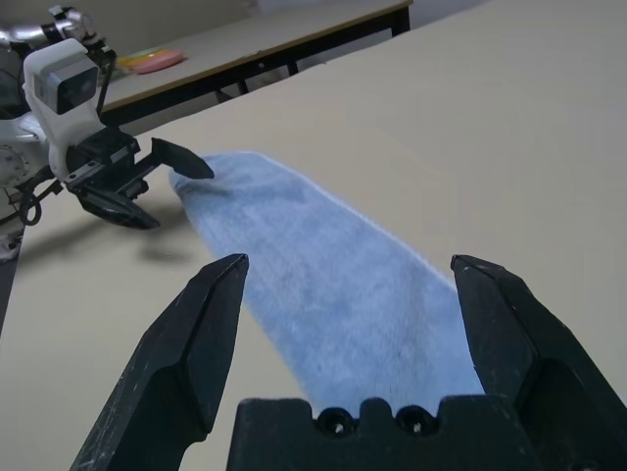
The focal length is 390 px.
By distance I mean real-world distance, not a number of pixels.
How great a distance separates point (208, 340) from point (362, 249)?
0.198m

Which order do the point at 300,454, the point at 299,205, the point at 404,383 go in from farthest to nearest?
the point at 299,205 > the point at 404,383 > the point at 300,454

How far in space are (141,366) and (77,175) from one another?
316 millimetres

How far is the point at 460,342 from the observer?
0.206m

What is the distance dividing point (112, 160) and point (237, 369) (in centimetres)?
23.9

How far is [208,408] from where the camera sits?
0.091 m

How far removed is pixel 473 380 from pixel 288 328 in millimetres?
110

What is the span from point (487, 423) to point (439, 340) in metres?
0.160

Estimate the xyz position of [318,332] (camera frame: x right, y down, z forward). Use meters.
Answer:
(0.006, 0.059, 0.236)

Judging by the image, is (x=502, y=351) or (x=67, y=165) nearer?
(x=502, y=351)

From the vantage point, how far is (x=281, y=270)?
286 millimetres

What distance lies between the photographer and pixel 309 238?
30.8 cm

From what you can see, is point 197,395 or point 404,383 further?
point 404,383

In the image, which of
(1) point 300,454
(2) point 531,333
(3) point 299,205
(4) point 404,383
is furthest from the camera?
(3) point 299,205

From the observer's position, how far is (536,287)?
0.238 m

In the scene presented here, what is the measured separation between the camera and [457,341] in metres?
0.207

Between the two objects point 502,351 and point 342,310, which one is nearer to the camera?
point 502,351

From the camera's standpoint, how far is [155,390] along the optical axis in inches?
3.05

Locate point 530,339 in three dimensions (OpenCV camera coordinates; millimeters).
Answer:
(45, 21, 79)

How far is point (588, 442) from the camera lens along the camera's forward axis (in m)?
0.067

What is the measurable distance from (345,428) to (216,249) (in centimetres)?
28.1

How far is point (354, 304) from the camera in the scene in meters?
0.246

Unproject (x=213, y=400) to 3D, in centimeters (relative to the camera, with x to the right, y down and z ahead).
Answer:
(-2.4, 4.1, 9.5)
